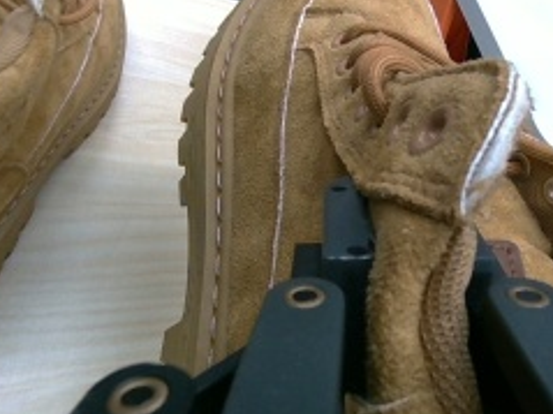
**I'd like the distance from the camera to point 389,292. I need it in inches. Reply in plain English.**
3.1 inches.

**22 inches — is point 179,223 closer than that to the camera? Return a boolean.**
True

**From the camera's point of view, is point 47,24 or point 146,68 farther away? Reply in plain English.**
That would be point 146,68.

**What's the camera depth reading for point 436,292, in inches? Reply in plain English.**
It's 3.0 inches away.

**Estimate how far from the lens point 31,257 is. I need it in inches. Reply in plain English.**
11.4 inches, roughly.

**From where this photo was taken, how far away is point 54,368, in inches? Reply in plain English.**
10.6 inches from the camera.

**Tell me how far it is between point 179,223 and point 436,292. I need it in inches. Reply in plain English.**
Looks like 10.7 inches.

